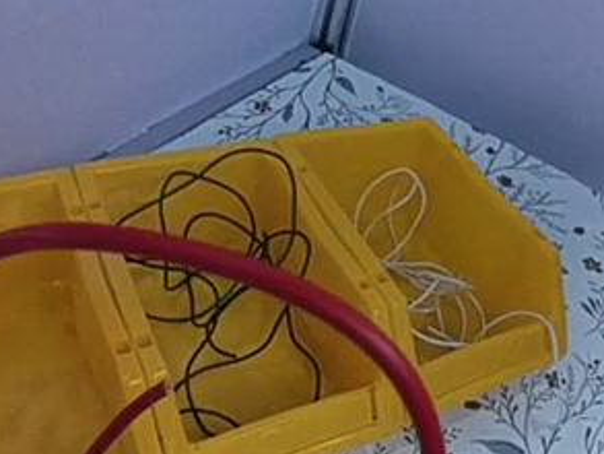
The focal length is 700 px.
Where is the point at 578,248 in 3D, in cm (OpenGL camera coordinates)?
(21.3, -1.8, -51.6)

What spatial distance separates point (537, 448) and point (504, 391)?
4.3 centimetres

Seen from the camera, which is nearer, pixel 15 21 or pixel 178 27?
pixel 15 21

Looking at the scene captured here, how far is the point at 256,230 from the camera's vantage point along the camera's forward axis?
16.37 inches

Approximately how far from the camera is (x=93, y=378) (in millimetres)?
359

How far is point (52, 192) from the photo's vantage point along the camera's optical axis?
0.358m

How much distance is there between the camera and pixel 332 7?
0.692 meters

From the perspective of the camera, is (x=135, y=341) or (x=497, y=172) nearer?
(x=135, y=341)

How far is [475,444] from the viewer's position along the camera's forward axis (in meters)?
0.372

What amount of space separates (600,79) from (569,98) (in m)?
0.036

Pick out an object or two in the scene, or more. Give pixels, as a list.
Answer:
- black cable (217, 302)
- white cable (440, 279)

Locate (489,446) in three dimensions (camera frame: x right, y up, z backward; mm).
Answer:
(102, -124, -372)

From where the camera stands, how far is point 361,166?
1.482 feet

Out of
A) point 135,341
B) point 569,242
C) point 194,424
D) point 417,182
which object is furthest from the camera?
point 569,242

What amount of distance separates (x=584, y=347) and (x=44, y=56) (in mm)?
400

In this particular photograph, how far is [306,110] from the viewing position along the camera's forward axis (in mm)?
588

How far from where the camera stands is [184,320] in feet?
1.314

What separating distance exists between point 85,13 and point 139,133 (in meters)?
0.134
